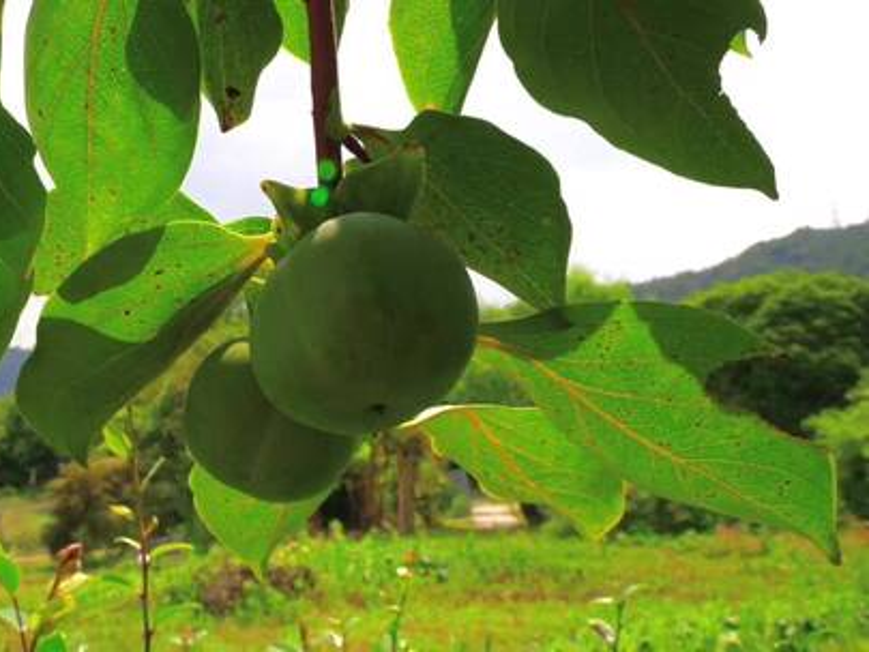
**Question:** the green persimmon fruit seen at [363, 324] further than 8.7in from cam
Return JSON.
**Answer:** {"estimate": true}

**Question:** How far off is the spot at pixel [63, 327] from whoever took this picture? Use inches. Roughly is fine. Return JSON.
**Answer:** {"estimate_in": 18}

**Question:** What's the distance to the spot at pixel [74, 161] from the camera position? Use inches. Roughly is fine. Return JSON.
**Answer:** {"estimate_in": 18}

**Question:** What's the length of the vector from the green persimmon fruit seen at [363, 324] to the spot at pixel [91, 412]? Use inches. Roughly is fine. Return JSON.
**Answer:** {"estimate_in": 3}

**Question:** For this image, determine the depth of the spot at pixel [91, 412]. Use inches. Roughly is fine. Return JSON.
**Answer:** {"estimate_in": 18}

